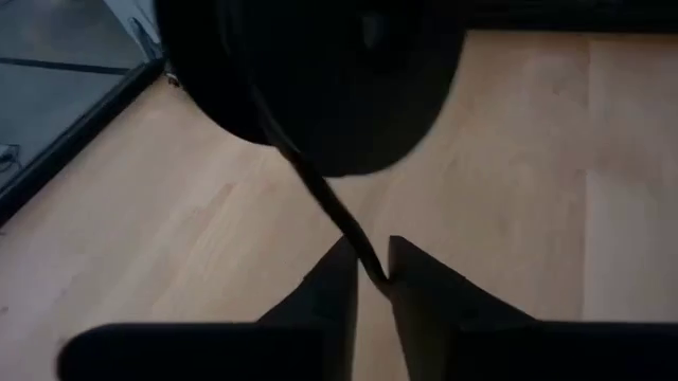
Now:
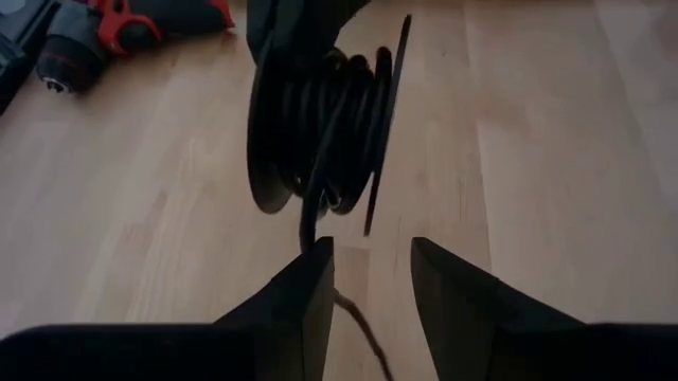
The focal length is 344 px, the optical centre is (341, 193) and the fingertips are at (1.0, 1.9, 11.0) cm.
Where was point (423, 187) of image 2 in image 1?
[504, 233]
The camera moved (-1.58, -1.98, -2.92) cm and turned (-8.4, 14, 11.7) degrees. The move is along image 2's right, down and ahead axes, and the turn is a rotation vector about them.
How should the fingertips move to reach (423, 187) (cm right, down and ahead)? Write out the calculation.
Match in image 1: (504, 233)
Lens distortion: small
Without the rotation = (504, 233) rotated by (8.4, -14, -11.7) degrees = (410, 158)
Shift in y = 158 − 187 = -29 px
Pixels from centre = 158 − 193 = -35 px
Depth = (focal length × move down − pixels from centre × move ahead) ÷ shift = (344 × (-1.98) − (-35) × (-2.92)) ÷ (-29) = (-681.12 − 102.2) ÷ (-29) = -783.32 ÷ (-29) = 27.0 cm
Right of the camera = (x − centre x) × depth ÷ focal length = (423 − 341) × 27.0 ÷ 344 = 6.4 cm
Down from the camera = (y − centre y) × depth ÷ focal length = (187 − 193) × 27.0 ÷ 344 = -0.5 cm
From the fingertips = (right, down, depth) − fingertips = (6.4, -0.5, 27.0) − (1.0, 1.9, 11.0) = (5.4, -2.4, 16.0) cm
If I closed now, would that point be between the fingertips? no
